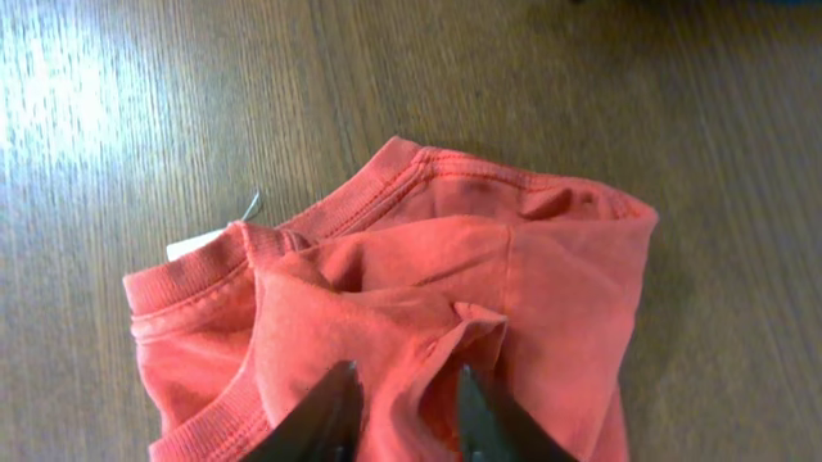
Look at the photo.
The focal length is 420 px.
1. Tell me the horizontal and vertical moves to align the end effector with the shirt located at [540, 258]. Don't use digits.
right by four centimetres and up by one centimetre
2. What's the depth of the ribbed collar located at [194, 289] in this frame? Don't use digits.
fourteen centimetres
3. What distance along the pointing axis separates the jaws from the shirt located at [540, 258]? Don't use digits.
four centimetres
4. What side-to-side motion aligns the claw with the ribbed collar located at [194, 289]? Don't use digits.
left by seven centimetres
